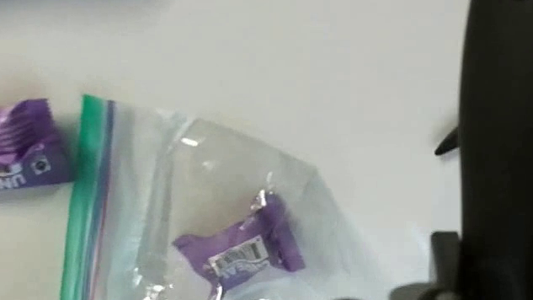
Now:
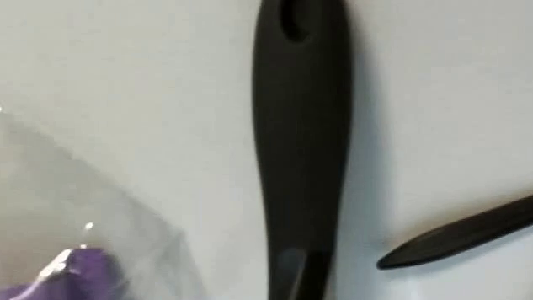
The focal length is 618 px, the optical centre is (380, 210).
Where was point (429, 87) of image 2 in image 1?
[440, 34]
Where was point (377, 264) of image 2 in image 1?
[435, 151]
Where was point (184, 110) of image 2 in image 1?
[306, 90]
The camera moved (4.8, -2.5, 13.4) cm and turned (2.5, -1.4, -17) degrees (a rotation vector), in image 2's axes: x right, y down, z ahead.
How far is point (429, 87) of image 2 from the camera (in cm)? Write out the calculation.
Match in image 1: (440, 34)
Lens distortion: small
With the camera's turn undone = (440, 34) rotated by (-2.5, 1.4, 17) degrees = (499, 89)
Shift in x = 499 - 429 = 70 px
Pixels from centre = 499 - 380 = 119 px
Depth = (focal length * move right - pixels from centre * move ahead) / shift = (618 * 4.8 - 119 * 13.4) / 70 = (2966.4 - 1594.6) / 70 = 1371.8 / 70 = 19.6 cm
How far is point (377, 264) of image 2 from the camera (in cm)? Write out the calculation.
Match in image 1: (435, 151)
Lens distortion: small
With the camera's turn undone = (435, 151) rotated by (-2.5, 1.4, 17) degrees = (461, 198)
Shift in x = 461 - 377 = 84 px
Pixels from centre = 461 - 380 = 81 px
Depth = (focal length * move right - pixels from centre * move ahead) / shift = (618 * 4.8 - 81 * 13.4) / 84 = (2966.4 - 1085.4) / 84 = 1881 / 84 = 22.4 cm
